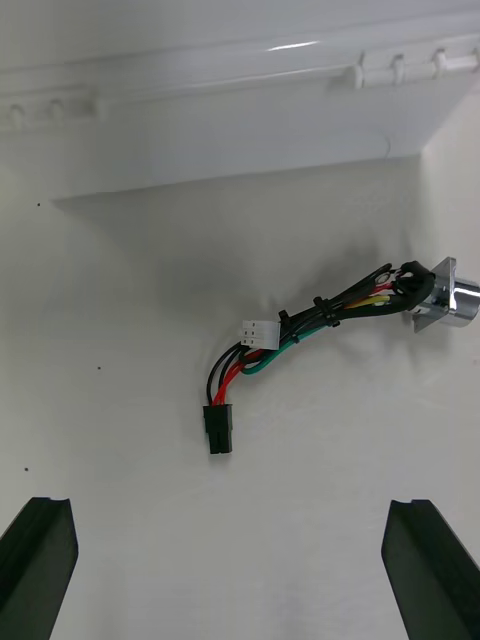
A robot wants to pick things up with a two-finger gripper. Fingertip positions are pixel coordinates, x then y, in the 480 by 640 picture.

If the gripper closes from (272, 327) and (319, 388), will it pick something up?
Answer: No

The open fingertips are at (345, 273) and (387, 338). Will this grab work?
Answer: Yes

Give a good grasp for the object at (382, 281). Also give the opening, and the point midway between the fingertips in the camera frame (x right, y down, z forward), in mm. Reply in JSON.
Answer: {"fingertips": [[261, 302], [309, 361]], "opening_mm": 42, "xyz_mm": [28, 6, 220]}

